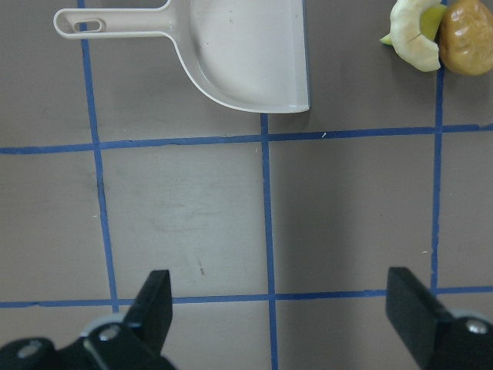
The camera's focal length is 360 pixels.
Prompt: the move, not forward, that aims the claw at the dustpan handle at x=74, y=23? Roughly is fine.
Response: That's 0.22 m to the left and 0.17 m up.

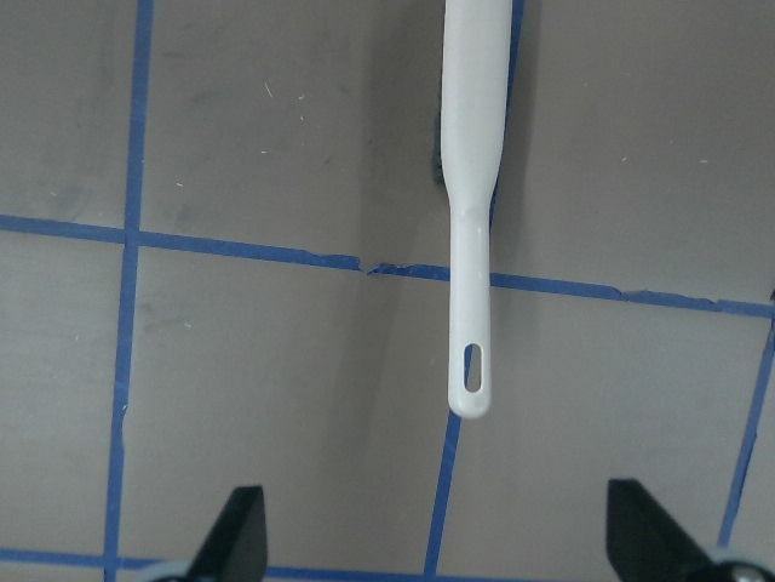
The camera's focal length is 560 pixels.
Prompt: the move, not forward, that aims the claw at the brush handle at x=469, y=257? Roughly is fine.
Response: That's 0.03 m to the right and 0.06 m up.

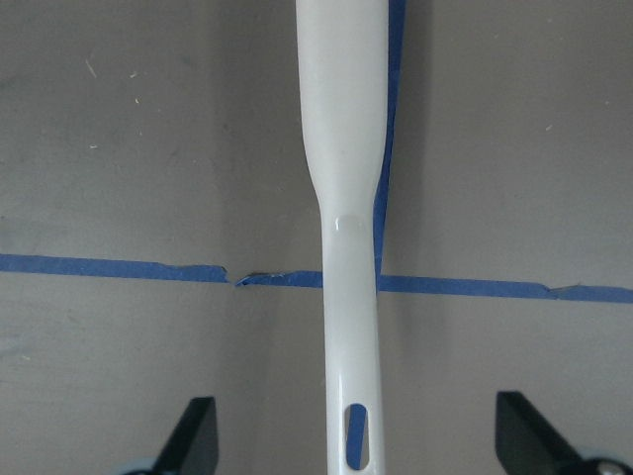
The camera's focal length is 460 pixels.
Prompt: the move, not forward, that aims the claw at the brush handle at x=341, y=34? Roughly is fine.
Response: That's 0.00 m to the left and 0.14 m up.

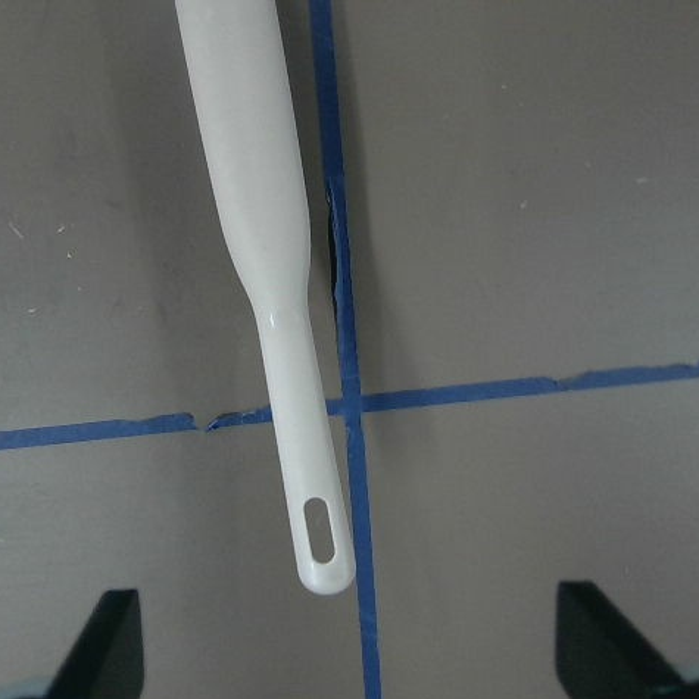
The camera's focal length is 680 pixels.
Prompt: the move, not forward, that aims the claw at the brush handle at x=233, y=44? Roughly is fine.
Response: That's 0.04 m to the left and 0.17 m up.

